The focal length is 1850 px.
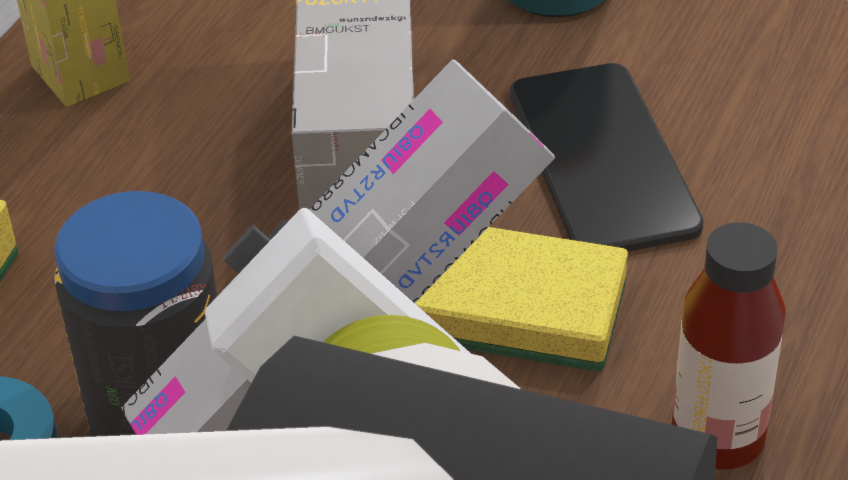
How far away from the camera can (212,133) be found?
1.046 m

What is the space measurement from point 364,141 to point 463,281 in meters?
0.085

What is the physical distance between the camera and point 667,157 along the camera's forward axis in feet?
3.307

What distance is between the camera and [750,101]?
1053 mm

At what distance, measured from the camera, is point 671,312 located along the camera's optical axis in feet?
3.070

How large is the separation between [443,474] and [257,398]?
54 millimetres

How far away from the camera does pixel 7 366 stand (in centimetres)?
92.2

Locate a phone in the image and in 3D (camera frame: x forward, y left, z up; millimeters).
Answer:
(606, 159), at (1008, -99, 44)

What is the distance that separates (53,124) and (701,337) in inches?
16.81

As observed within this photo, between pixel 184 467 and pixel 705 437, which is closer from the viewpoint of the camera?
pixel 184 467

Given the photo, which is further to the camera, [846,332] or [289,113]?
[289,113]

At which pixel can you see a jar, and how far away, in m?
(128, 295), 0.791 m

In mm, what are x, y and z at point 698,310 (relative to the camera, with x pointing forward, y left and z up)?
(808, -120, -31)

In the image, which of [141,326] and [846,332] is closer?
[141,326]

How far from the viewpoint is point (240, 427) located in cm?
46.4

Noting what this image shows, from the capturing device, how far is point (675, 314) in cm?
93.5

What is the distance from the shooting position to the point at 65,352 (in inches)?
36.51

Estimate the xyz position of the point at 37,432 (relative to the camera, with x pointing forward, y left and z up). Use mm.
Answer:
(865, 180, -90)

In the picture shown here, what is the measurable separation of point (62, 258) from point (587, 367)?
0.264 m
